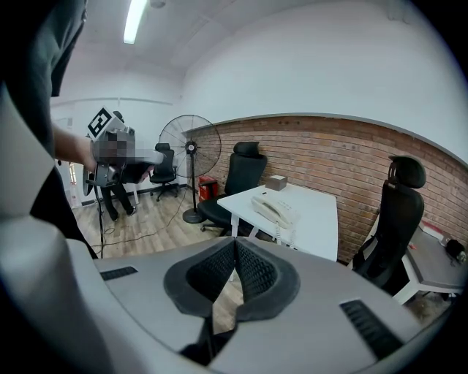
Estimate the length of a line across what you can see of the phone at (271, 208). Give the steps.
Physical span ≈ 20.8 cm
Edge pixels: (251, 197), (292, 220)
Span in pixels = √((292 - 251)² + (220 - 197)²) = 47 px
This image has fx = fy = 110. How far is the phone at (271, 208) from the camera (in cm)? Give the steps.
Distance from the camera = focal length · physical span / span in pixels = 110 · 20.8 / 47 = 48.7 cm
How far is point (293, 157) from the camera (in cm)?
103.0
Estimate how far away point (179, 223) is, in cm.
145.6
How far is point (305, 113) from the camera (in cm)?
78.2
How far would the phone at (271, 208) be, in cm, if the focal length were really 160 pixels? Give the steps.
Distance from the camera = focal length · physical span / span in pixels = 160 · 20.8 / 47 = 70.8 cm
